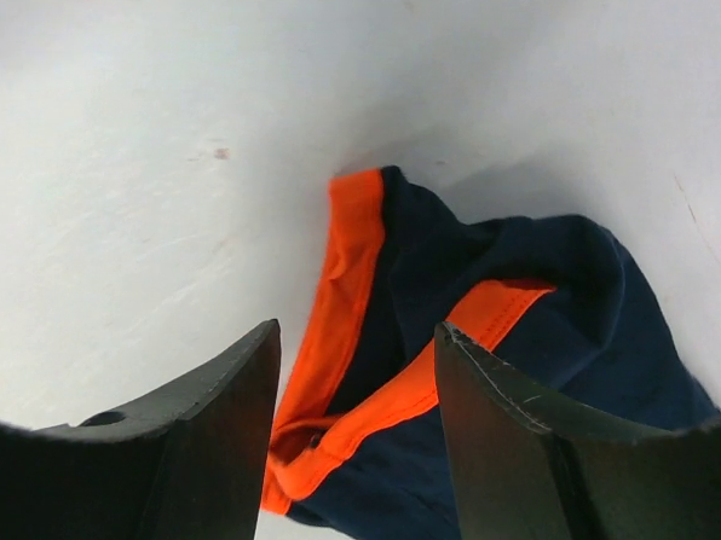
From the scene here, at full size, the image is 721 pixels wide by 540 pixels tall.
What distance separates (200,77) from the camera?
0.561ft

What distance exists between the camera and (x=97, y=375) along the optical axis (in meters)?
0.205

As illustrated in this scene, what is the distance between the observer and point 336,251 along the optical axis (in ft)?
0.621

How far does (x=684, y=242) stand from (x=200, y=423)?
0.749 feet

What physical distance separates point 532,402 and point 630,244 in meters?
0.165

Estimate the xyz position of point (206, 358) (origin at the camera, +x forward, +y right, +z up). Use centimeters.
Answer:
(20.8, -6.8, -3.9)

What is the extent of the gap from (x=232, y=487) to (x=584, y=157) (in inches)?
7.20

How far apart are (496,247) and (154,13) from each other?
0.474 ft

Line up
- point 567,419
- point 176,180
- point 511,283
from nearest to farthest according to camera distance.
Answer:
1. point 567,419
2. point 511,283
3. point 176,180

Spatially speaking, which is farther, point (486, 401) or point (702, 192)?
point (702, 192)

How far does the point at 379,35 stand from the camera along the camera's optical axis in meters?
0.173

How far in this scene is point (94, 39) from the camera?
0.163 m

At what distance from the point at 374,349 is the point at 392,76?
0.365 ft

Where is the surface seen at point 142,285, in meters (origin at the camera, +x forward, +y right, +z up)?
(0.194, -0.090, -0.007)

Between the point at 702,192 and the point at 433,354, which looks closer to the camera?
the point at 433,354

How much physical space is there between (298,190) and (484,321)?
88 mm

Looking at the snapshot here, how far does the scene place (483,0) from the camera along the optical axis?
0.173 meters

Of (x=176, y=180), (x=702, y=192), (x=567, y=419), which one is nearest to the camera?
(x=567, y=419)

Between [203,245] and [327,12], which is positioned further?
[203,245]

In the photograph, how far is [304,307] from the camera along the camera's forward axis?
20.5cm

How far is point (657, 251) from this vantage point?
0.217 m

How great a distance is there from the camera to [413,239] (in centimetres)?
17.6

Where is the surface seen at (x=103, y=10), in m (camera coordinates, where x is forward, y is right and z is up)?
(0.161, -0.088, 0.089)
